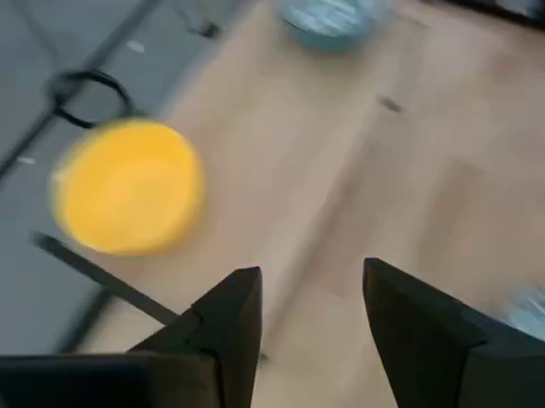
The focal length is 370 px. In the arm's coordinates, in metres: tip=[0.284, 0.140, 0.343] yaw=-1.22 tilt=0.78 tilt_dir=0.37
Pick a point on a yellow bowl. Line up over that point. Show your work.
Yellow bowl: pixel (128, 175)
Where the gripper would land: (292, 351)
Error right in the image ~ -0.151 m
Error up in the image ~ 0.143 m
Image right, in the arm's axes = (cos(yaw), sin(yaw)) = (cos(-1.22), sin(-1.22)) = (0.344, -0.939)
Image up, in the arm's axes = (-sin(yaw), cos(yaw)) = (0.939, 0.344)
Move = error right * image right + error up * image up = -0.151 * (0.344, -0.939) + 0.143 * (0.939, 0.344) = (0.082, 0.191) m
New position = tip + move = (0.284, 0.140) + (0.082, 0.191) = (0.366, 0.331) m
Length of the move = sqrt(0.082**2 + 0.191**2) = 0.208 m
Already lined up (within 0.02 m)? 0.208 >= 0.02, so no
